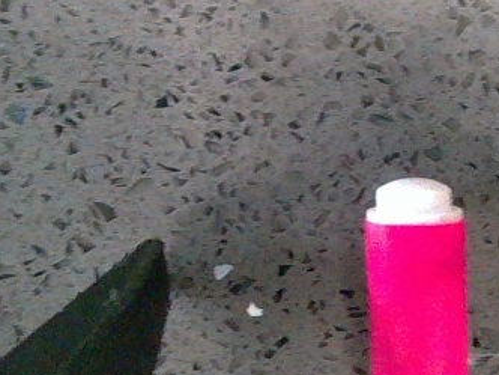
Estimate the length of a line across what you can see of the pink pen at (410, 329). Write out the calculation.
Actual size ≈ 1.4 cm
Edges: (370, 330), (467, 328)
Apparent size = √((467 - 370)² + (330 - 328)²) = 97 px
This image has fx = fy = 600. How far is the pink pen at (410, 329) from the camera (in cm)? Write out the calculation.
Depth = focal length × actual size / apparent size = 600 × 1.4 / 97 = 8.7 cm
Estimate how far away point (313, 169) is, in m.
0.103
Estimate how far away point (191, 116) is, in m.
0.105
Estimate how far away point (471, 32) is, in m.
0.102
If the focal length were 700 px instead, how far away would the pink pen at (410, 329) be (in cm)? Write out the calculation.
Depth = focal length × actual size / apparent size = 700 × 1.4 / 97 = 10.1 cm
